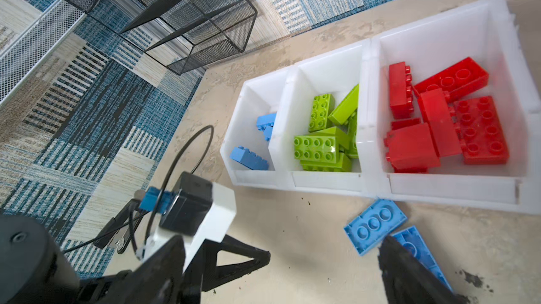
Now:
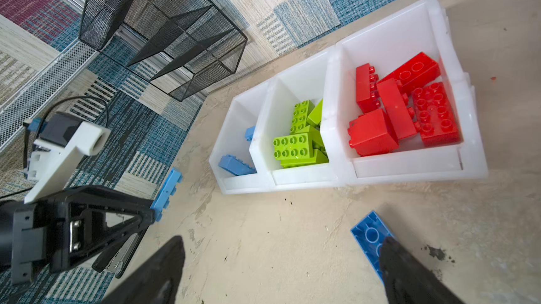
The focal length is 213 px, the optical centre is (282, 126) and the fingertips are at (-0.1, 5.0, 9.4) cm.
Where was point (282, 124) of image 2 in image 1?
[301, 119]
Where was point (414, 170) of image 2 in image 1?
[460, 195]
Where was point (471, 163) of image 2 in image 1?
[531, 200]
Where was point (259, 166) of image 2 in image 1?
[277, 164]
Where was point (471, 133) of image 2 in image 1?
[539, 171]
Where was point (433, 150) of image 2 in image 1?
[486, 179]
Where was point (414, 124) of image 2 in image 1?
[459, 143]
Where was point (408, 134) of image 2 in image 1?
[452, 153]
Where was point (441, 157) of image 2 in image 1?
[495, 188]
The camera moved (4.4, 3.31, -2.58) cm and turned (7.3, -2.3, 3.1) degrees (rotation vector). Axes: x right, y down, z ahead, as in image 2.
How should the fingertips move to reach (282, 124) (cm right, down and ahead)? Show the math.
Match in image 1: (301, 119)
Lens distortion: small
With the camera's turn undone = (301, 119) rotated by (-7.3, 2.3, -3.1) degrees = (310, 145)
Parallax in x = 310 - 282 = 28 px
Pixels from centre = 310 - 282 = 28 px
Depth = (focal length · move right - pixels from centre · move ahead) / parallax = (213 · 4.4 - 28 · (-2.58)) / 28 = (937.2 - (-72.24)) / 28 = 1009.44 / 28 = 36.1 cm
Right of the camera = (x - centre x) · depth / focal length = (282 - 282) · 36.1 / 213 = 0.0 cm
Down from the camera = (y - centre y) · depth / focal length = (124 - 126) · 36.1 / 213 = -0.3 cm
From the fingertips = (right, down, depth) - fingertips = (0.0, -0.3, 36.1) - (-0.1, 5.0, 9.4) = (0.1, -5.3, 26.7) cm
Is that point where the fingertips would close? no
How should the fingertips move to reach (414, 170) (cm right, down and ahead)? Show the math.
Match in image 1: (460, 195)
Lens distortion: small
With the camera's turn undone = (460, 195) rotated by (-7.3, 2.3, -3.1) degrees = (489, 219)
Parallax in x = 489 - 414 = 75 px
Pixels from centre = 489 - 282 = 207 px
Depth = (focal length · move right - pixels from centre · move ahead) / parallax = (213 · 4.4 - 207 · (-2.58)) / 75 = (937.2 - (-534.06)) / 75 = 1471.26 / 75 = 19.6 cm
Right of the camera ≈ 12.1 cm
Down from the camera ≈ 3.8 cm
From the fingertips = (right, down, depth) - fingertips = (12.1, 3.8, 19.6) - (-0.1, 5.0, 9.4) = (12.2, -1.2, 10.2) cm
Is that point where the fingertips would close? no
